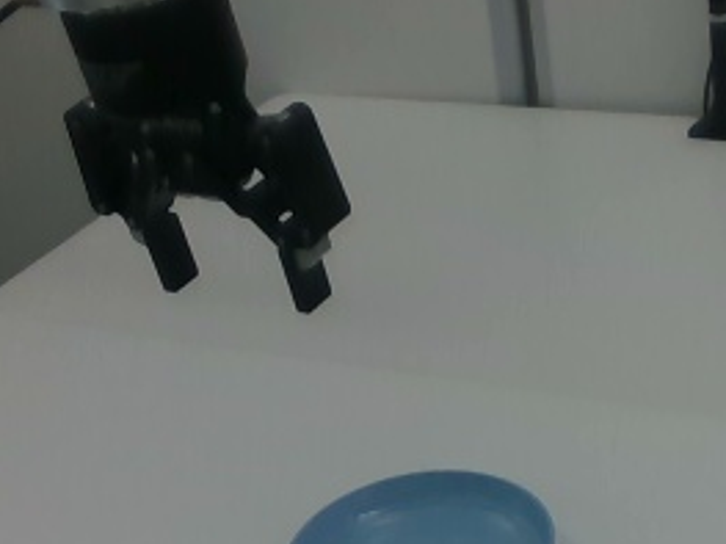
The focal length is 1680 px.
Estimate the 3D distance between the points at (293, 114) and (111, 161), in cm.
12.8
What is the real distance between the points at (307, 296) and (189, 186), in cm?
7.8
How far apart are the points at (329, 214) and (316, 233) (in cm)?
1.3
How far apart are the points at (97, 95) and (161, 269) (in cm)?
11.9
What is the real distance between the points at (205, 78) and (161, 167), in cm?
6.7
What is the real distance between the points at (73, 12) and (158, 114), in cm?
6.6
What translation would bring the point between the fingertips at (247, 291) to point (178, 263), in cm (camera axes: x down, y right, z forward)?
-1.6, -3.8, 1.6
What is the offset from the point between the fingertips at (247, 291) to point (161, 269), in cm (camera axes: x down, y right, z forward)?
-1.2, -4.6, 0.9
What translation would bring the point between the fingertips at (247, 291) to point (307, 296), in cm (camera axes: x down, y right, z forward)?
0.7, 3.5, -3.6
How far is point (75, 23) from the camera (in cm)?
76.0
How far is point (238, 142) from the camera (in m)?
0.778
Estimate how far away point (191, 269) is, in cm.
88.3
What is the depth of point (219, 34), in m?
0.762
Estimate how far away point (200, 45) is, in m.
0.754
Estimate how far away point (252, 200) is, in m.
0.792
